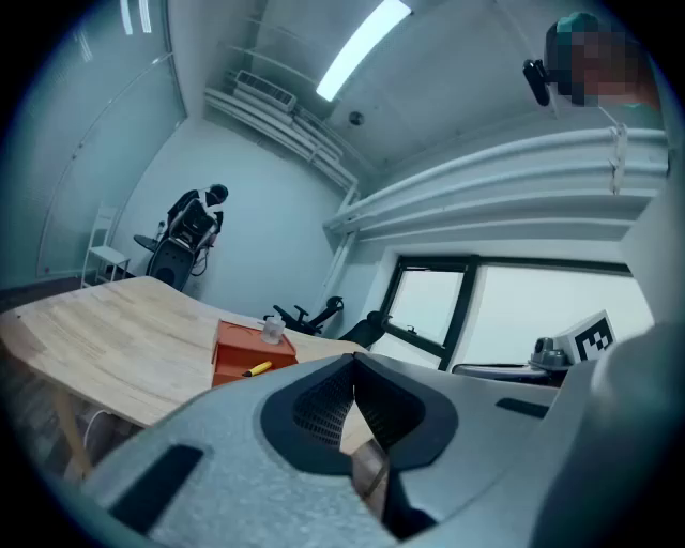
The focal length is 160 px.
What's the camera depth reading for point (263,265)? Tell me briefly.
About 7.1 ft from the camera.
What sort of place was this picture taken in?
It was taken in an indoor room with pale walls, exposed pipes, a window and a light wooden table.
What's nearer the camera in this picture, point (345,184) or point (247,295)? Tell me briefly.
I'd say point (247,295).
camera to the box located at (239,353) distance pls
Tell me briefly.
Maybe 1.2 ft.
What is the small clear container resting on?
It is resting on top of the orange-red box.
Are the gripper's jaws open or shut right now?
The jaws look partly open, with a gap between them, though their tips come close together.
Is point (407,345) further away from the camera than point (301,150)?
No.
